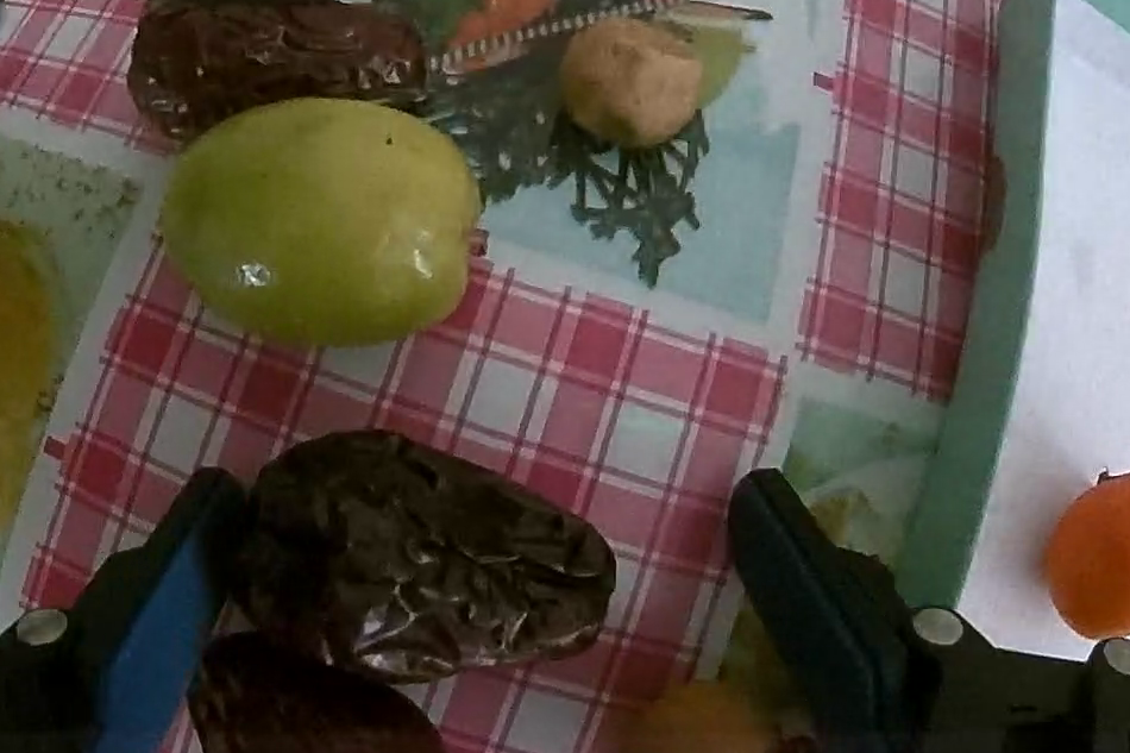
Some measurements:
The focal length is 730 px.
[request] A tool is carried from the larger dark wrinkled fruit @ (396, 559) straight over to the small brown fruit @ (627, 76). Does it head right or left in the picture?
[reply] right
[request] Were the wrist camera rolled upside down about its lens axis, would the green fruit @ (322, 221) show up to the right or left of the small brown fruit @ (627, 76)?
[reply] right
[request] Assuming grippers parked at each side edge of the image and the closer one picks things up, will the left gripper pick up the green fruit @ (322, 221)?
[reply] yes
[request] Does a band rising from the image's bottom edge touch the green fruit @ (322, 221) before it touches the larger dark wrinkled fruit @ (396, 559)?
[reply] no
